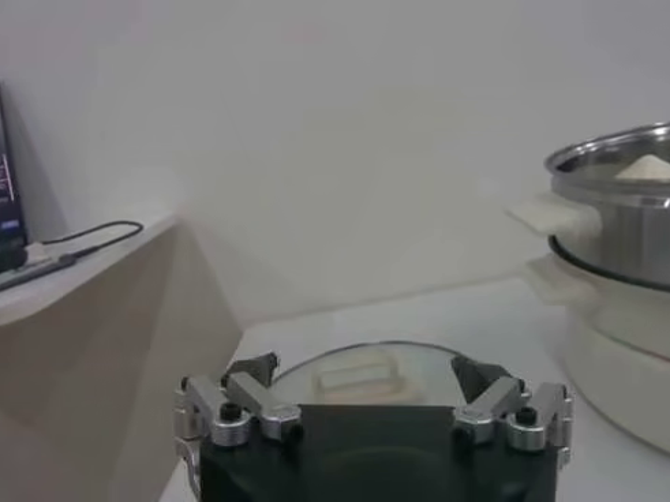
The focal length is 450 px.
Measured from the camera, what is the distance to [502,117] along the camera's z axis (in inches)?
25.09

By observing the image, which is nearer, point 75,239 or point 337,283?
point 75,239

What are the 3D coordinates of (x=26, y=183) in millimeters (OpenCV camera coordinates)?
(-500, -109, 739)

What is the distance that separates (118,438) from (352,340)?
1.765 ft

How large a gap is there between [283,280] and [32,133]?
1.505 feet

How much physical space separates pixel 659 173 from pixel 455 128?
29.1cm

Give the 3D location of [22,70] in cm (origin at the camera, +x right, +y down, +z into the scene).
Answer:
(-47.8, -27.6, 69.7)

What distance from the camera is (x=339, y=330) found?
2.133 feet

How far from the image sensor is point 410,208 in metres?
0.68

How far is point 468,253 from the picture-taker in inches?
27.20

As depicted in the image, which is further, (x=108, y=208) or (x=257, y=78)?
(x=108, y=208)

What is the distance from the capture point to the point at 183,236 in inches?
28.91

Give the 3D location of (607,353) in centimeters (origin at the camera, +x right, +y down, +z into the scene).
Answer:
(22.1, 8.3, 35.4)

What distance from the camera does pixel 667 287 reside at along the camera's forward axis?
0.29 metres

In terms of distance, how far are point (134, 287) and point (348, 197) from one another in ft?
1.29

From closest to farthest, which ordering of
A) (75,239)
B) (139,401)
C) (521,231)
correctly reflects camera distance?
(75,239) → (521,231) → (139,401)

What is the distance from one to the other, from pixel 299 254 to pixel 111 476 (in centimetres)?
59.0

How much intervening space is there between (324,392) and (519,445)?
12.58 inches

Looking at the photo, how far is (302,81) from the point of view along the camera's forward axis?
0.66m

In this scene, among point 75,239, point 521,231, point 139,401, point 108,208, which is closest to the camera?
point 75,239

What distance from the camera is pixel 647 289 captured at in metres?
0.29

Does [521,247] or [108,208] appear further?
[108,208]

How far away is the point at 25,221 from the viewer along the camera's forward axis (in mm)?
704
